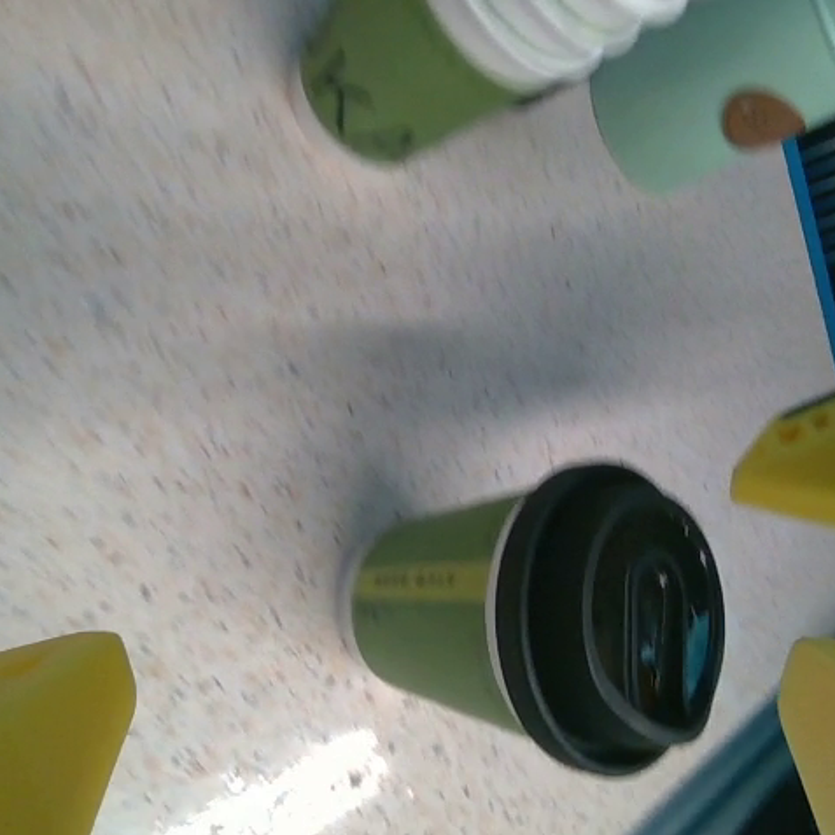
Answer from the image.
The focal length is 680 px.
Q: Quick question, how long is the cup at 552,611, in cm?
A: Maybe 11.7 centimeters.
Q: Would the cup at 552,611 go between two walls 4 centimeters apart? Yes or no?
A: no
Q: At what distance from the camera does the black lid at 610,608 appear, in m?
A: About 0.179 meters from the camera.
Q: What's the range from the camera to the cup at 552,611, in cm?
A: About 17.3 centimeters.
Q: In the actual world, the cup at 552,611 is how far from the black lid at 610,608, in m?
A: My estimate is 0.017 meters.
